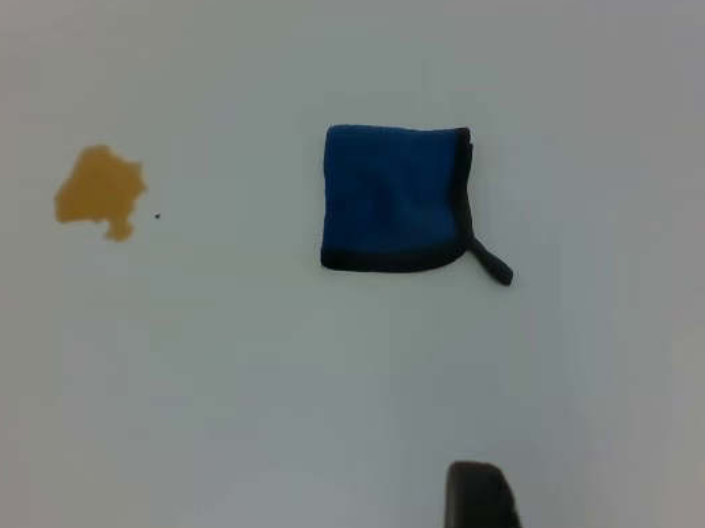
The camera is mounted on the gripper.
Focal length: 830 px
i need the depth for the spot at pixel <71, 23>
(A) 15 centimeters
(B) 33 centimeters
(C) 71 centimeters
C
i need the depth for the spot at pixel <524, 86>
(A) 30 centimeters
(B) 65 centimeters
B
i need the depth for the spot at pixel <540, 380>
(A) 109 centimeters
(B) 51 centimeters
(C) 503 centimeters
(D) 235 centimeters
B
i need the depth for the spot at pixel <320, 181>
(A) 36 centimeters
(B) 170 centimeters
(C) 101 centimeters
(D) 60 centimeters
D
